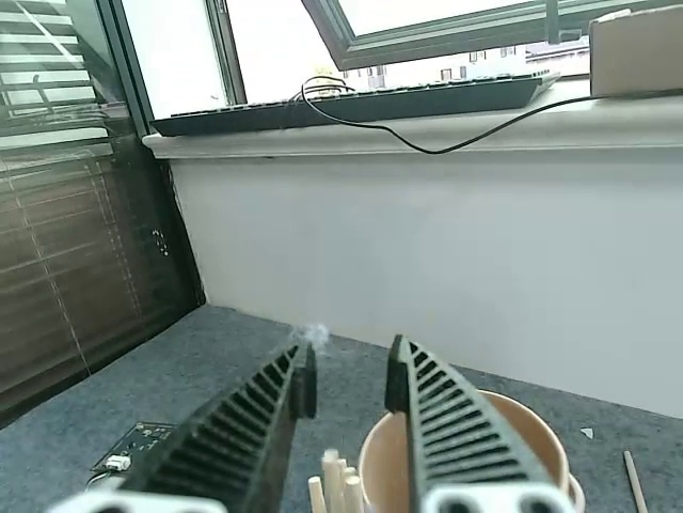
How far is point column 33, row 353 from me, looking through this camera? about 22.9 inches
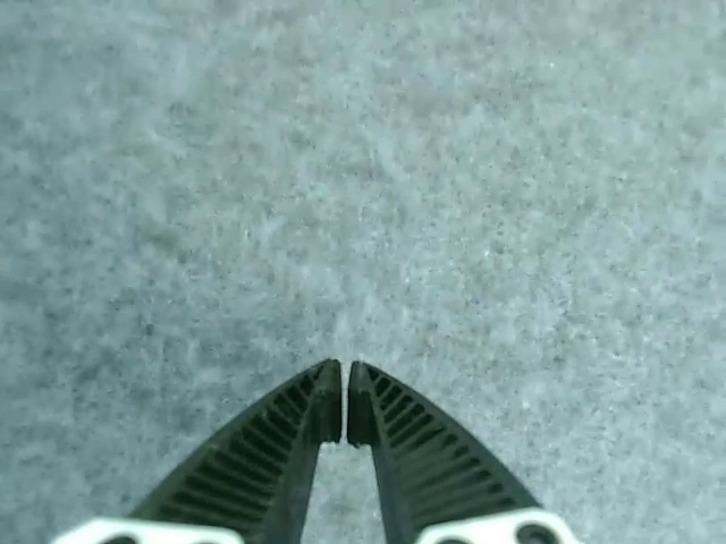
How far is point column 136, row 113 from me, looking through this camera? about 6.2 inches
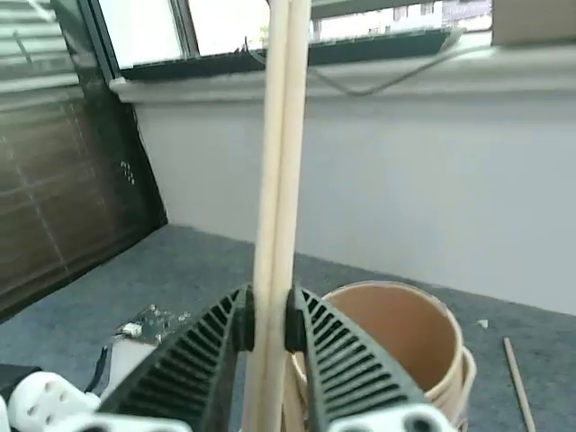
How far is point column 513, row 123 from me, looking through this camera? about 14.2 inches
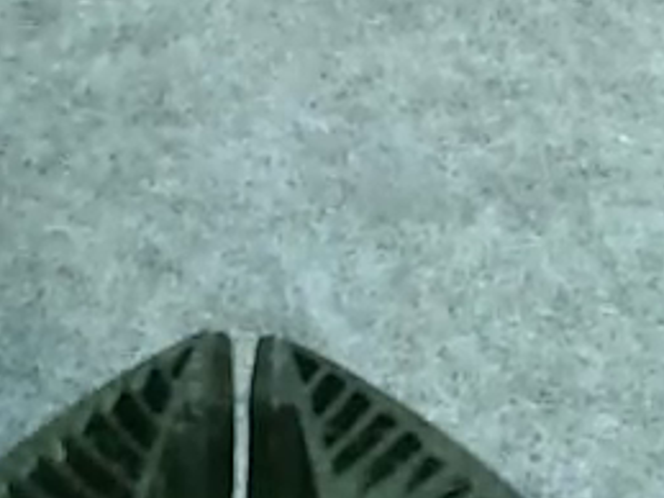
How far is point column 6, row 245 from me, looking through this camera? about 7.5 inches
